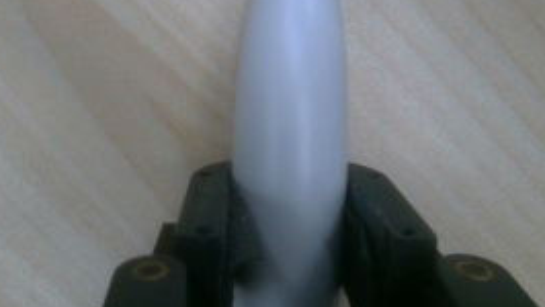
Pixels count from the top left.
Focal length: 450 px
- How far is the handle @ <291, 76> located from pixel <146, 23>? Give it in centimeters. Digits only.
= 4.5
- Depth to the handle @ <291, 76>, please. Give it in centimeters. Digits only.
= 8.3
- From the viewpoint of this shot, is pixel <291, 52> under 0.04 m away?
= no
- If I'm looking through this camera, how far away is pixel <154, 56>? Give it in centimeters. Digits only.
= 10.8
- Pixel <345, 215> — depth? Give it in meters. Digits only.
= 0.090
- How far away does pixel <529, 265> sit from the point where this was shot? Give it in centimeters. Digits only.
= 12.3
